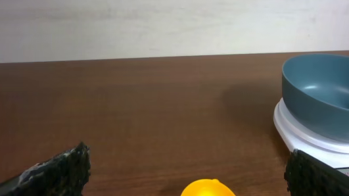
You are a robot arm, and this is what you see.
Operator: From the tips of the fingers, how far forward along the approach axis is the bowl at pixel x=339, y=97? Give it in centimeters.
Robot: That'd be 24 cm.
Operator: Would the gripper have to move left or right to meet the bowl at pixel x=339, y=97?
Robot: Right, that's it.
